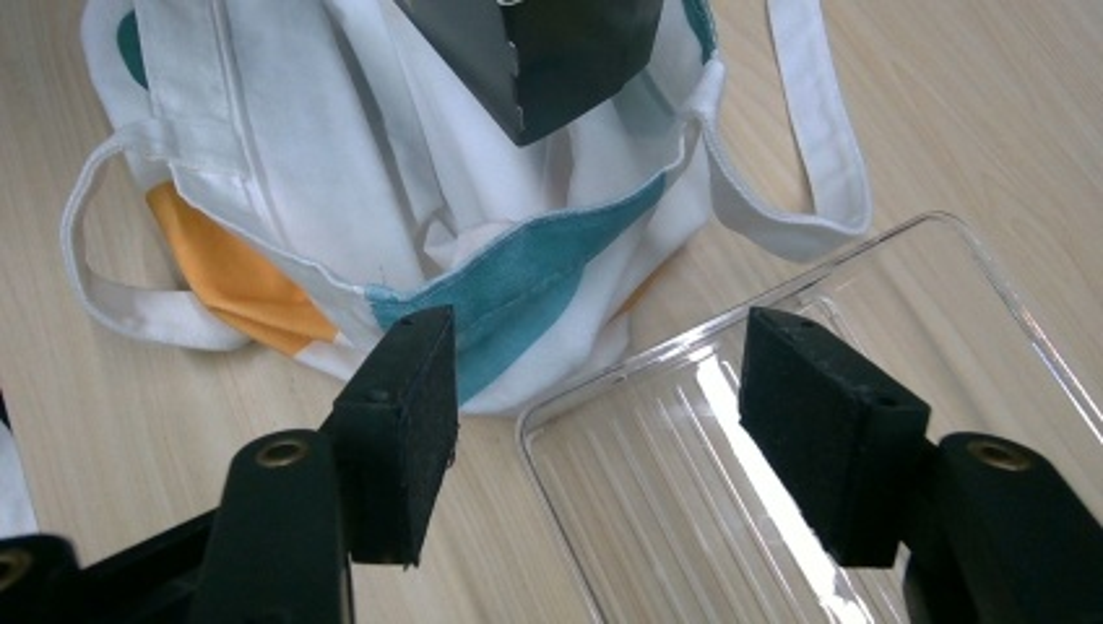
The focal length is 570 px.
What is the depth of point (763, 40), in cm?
29.0
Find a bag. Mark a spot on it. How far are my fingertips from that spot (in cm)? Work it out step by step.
Where the fingertips would meet: pixel (595, 344), depth ≈ 11.2 cm
Bag: pixel (355, 206), depth ≈ 21.9 cm
Forward = object depth - fingertip depth = 21.9 - 11.2 = 10.7 cm
Right of the fingertips ≈ -8.5 cm
Down from the fingertips ≈ -4.7 cm
Total distance = sqrt(forward^2 + right^2 + down^2) = sqrt(10.7^2 + (-8.5)^2 + (-4.7)^2) = 14.5 cm
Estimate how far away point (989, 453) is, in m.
0.066
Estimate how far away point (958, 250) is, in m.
0.261
